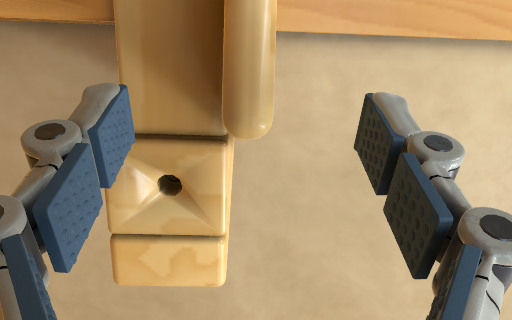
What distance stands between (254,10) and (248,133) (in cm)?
4.0

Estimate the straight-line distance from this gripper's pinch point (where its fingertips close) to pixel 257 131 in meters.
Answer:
0.005

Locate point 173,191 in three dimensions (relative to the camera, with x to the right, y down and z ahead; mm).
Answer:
(-52, 20, 267)

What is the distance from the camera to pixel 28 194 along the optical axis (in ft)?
0.320

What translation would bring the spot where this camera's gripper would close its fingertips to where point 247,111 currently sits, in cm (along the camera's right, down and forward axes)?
(0.0, -0.7, 0.0)

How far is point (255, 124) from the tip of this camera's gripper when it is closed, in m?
0.004

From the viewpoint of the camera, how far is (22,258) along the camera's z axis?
8.1cm

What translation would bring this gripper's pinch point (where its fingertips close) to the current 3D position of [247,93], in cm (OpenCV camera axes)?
(0.0, -1.3, 0.0)

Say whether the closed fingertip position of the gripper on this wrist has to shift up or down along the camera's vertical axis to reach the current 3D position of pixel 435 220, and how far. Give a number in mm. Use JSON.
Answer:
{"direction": "down", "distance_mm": 23}

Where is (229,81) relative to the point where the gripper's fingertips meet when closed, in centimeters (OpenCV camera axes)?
(-0.6, -1.7, 0.2)

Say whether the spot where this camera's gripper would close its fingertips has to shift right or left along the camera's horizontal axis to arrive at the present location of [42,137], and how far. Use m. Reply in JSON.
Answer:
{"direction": "left", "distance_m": 0.052}

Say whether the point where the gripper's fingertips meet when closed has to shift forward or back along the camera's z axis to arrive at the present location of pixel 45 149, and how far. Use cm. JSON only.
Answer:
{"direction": "back", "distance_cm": 3.2}

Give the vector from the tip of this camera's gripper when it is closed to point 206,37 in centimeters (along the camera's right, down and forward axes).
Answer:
(-2.4, -5.7, 9.1)

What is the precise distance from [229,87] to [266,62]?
15 millimetres

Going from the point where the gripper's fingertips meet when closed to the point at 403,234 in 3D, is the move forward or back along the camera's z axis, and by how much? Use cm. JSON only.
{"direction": "back", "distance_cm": 2.7}

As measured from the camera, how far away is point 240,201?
32.21 inches

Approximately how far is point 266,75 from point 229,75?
0.012 m

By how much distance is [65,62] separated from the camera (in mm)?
719

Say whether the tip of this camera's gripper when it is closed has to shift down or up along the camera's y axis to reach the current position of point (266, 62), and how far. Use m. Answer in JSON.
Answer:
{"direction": "up", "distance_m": 0.023}

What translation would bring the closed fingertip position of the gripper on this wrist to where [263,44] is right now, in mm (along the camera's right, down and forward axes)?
(6, -29, 0)
